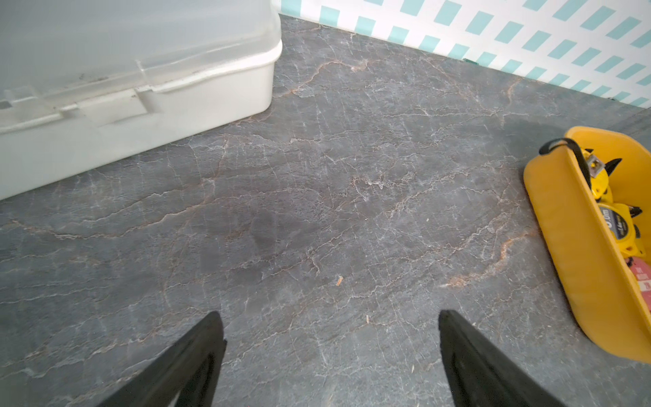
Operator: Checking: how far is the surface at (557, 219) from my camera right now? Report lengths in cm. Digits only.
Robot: 26
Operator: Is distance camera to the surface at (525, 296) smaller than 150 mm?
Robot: No.
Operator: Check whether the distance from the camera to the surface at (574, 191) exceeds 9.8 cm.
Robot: Yes.
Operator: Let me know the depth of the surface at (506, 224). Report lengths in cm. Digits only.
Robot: 28
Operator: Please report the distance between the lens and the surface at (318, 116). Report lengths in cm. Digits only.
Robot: 27
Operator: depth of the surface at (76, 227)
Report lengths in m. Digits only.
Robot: 0.17
